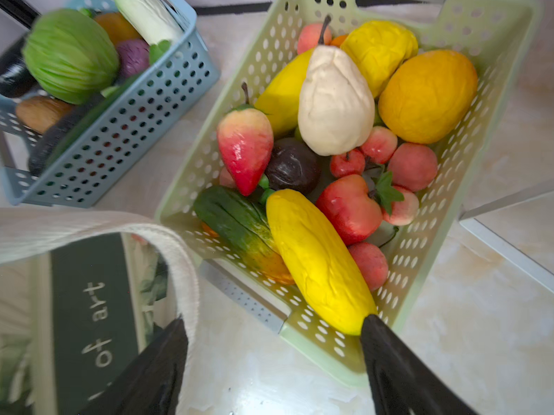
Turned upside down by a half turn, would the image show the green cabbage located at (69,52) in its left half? No
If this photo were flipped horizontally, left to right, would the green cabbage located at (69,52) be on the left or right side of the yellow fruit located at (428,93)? Right
